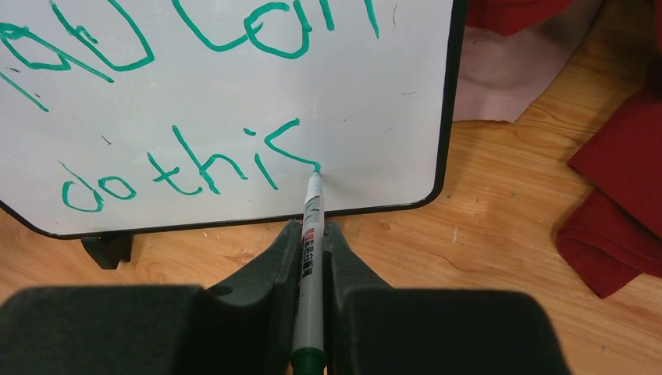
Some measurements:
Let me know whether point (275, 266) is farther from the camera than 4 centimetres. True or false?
True
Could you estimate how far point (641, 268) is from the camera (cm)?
21.2 centimetres
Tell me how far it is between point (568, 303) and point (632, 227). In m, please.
0.063 metres
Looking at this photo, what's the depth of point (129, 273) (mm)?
266 millimetres
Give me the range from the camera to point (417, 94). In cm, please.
16.5 centimetres
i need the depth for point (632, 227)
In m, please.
0.215 metres
